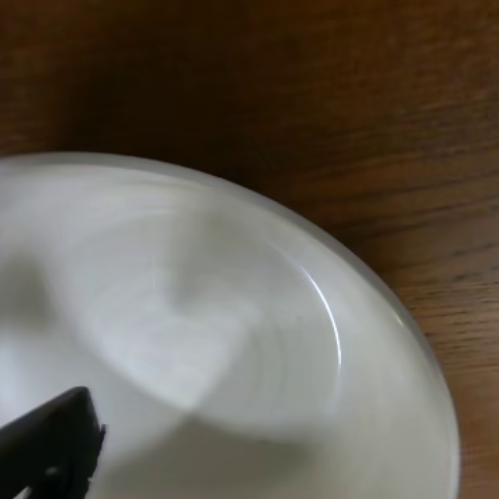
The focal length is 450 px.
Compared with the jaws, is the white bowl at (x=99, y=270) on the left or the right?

left

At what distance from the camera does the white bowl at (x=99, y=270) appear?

about 0.114 meters

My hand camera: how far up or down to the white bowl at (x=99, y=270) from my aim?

up by 0.017 meters

